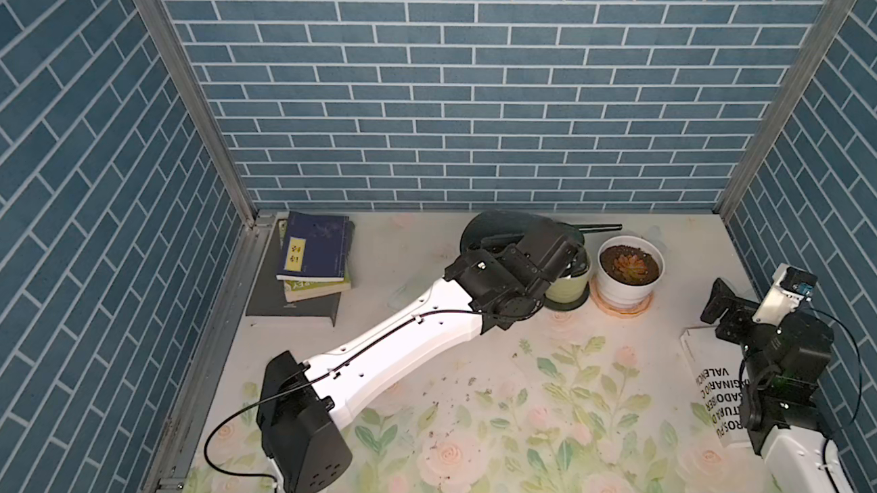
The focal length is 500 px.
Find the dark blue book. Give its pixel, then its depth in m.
(305, 231), 1.087 m
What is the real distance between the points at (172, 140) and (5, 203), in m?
0.392
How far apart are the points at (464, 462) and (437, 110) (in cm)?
69.2
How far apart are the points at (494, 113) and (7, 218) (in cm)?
80.1
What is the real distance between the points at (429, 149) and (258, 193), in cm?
44.6
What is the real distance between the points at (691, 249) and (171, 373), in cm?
114.8
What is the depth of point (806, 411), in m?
0.603
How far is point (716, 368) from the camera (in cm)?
92.5
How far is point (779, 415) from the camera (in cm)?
59.0
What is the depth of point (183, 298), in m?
0.991
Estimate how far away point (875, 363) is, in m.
0.813
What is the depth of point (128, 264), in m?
0.827
